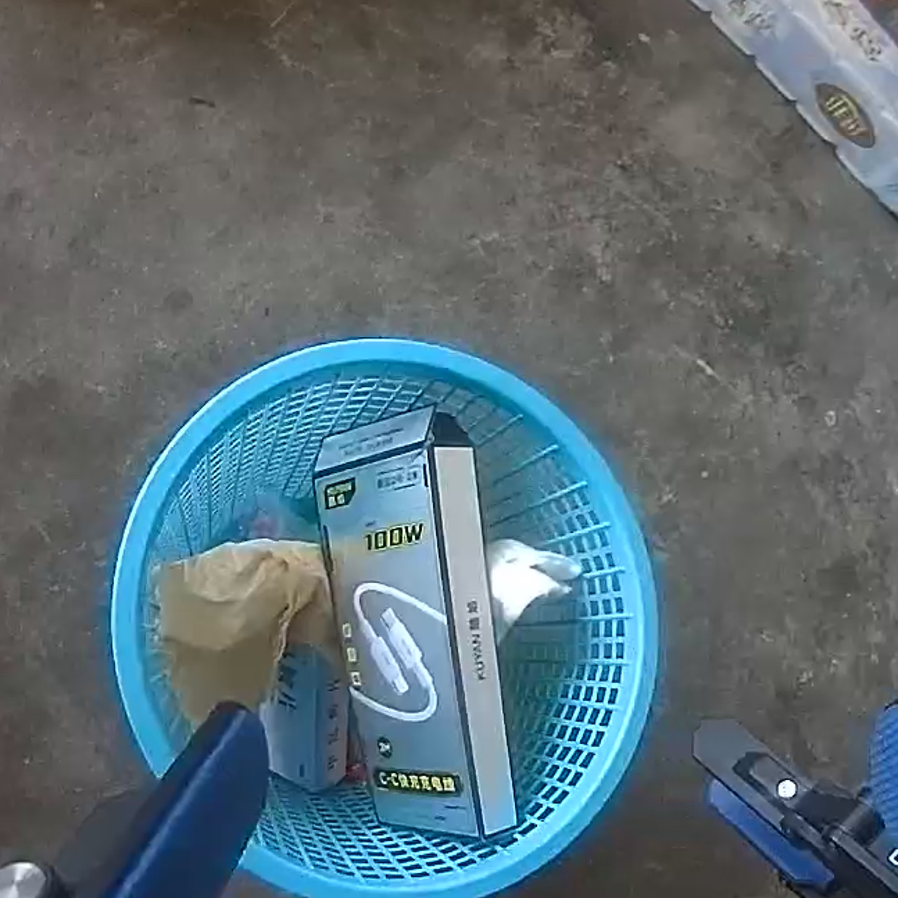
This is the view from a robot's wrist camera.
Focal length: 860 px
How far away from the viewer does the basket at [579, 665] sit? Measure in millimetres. 434 mm
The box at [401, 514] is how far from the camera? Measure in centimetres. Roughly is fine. 39 cm
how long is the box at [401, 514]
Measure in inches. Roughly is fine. 8 in
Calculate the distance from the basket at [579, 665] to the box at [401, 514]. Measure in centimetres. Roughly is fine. 12 cm
